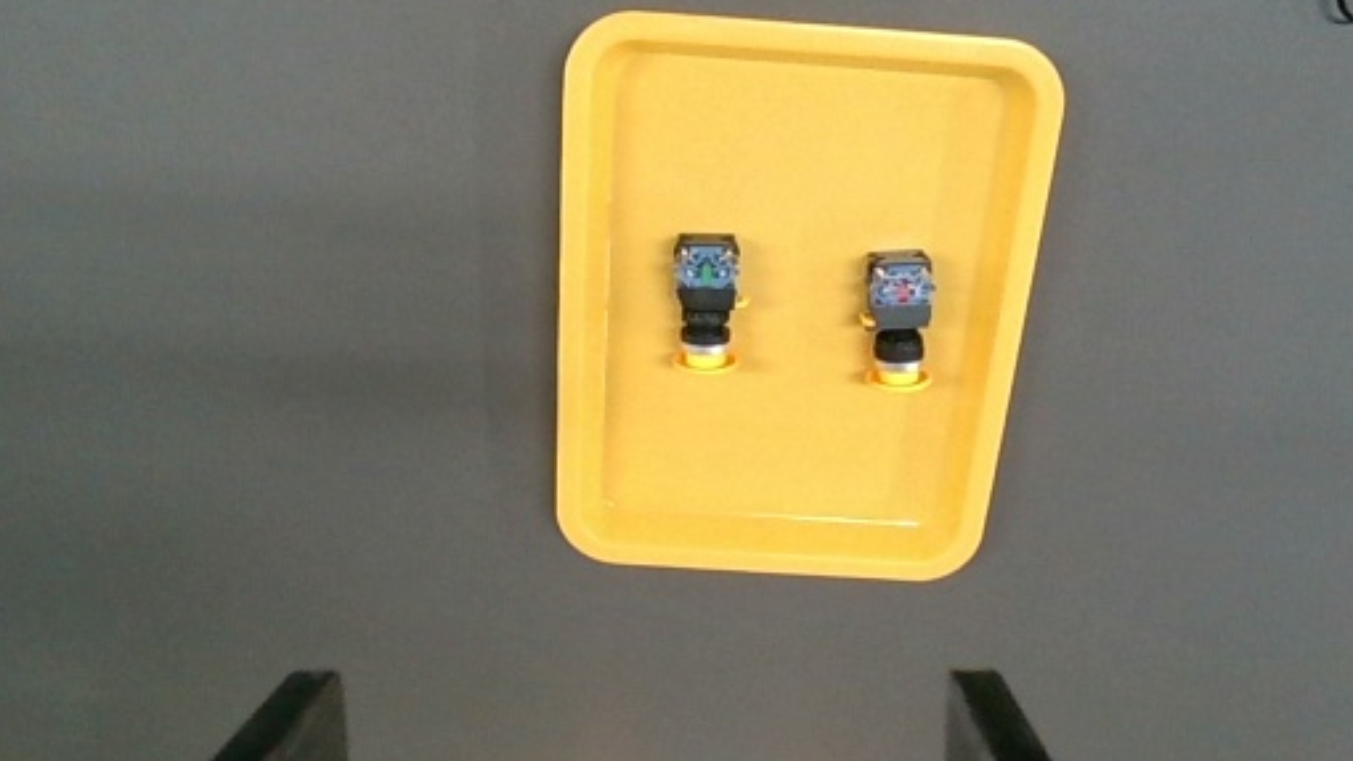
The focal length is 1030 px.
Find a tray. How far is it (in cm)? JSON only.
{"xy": [768, 489], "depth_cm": 65.7}
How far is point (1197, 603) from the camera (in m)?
0.69
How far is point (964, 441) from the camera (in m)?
0.63
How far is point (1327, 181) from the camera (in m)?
0.58
